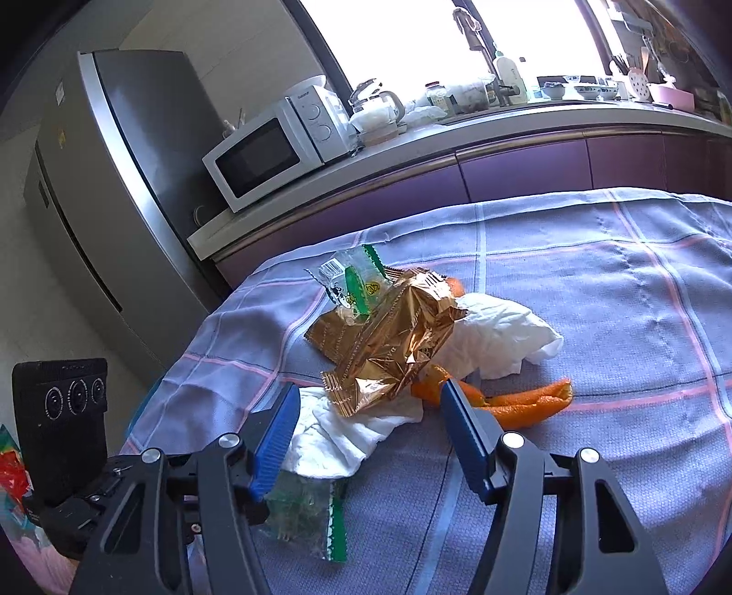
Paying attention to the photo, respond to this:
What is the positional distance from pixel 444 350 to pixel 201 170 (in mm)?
1066

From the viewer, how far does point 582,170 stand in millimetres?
449

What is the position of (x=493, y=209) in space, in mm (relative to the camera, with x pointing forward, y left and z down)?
(281, -144, -123)

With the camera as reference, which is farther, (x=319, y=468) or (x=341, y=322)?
(x=341, y=322)

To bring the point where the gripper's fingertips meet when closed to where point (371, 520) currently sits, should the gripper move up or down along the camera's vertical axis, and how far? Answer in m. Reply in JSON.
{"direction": "down", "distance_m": 0.067}

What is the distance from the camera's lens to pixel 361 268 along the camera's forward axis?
0.709ft

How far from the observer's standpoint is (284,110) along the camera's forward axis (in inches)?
23.82

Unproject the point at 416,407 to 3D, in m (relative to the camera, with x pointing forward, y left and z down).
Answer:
(0.153, -0.027, 0.052)

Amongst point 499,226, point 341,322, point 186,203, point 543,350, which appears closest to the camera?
point 543,350

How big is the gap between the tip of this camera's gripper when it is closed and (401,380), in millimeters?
26

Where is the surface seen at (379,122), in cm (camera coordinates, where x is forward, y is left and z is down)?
(71.8, -3.4, -60.0)

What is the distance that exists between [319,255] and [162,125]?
0.887m

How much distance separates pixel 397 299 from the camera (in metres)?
0.169

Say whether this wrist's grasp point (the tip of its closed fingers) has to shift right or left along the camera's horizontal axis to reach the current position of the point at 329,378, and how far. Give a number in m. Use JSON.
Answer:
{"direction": "left", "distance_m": 0.026}

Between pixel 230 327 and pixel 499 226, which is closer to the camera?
pixel 499 226

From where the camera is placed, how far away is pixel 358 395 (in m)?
0.148

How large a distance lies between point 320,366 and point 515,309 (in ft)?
0.491

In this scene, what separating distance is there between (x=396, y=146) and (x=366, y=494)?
601 millimetres

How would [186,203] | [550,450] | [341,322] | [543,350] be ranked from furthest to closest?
[186,203] → [341,322] → [543,350] → [550,450]

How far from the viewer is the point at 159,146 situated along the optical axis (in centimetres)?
60.1

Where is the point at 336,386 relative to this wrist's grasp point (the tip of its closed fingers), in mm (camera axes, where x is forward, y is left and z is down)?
(34, 20, 5)

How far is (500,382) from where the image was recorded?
0.147 metres

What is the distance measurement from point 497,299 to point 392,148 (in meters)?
0.504

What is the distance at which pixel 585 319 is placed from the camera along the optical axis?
0.475ft

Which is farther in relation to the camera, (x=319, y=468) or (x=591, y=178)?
(x=591, y=178)

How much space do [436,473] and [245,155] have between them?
93.7cm

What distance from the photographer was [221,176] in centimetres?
76.4
